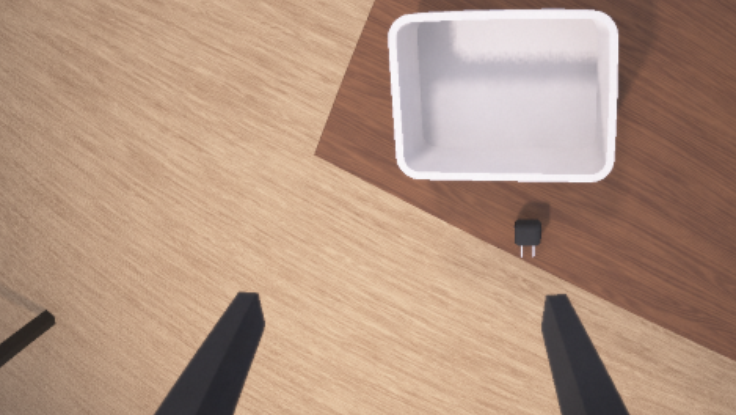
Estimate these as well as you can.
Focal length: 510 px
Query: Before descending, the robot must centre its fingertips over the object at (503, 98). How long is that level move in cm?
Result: 1.8 cm
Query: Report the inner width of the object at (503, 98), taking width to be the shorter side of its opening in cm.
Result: 13.6 cm
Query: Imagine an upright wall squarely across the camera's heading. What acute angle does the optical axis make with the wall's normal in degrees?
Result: 61°
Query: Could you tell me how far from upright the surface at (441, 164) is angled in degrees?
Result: 0°
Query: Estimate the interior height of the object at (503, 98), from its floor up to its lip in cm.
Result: 8.4 cm
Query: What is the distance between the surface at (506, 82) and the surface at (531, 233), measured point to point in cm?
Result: 16.3 cm
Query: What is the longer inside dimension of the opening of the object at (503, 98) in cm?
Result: 18.3 cm
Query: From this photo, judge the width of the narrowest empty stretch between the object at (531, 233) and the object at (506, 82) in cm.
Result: 7.6 cm
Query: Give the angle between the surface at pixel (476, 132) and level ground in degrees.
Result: 0°
